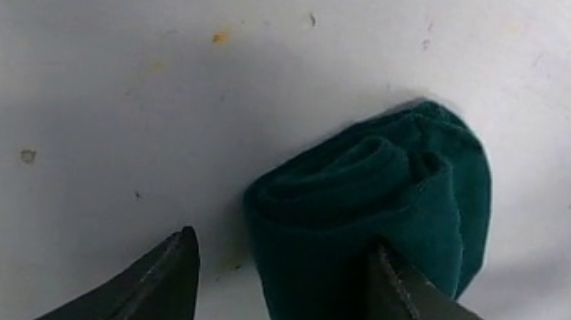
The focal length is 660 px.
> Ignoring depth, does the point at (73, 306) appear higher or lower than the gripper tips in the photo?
In the photo, the point at (73, 306) appears lower than the gripper tips.
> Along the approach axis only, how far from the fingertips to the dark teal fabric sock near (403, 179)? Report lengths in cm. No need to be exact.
Ignoring sideways offset, the dark teal fabric sock near (403, 179) is ahead of the fingertips along the gripper's pointing direction by 1 cm.
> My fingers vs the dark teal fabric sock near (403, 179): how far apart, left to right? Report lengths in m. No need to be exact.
Measured left/right from the fingertips, the dark teal fabric sock near (403, 179) sits 0.03 m to the right.
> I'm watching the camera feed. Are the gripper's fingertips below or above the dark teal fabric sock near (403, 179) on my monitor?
The gripper's fingertips appear below the dark teal fabric sock near (403, 179) in the frame.
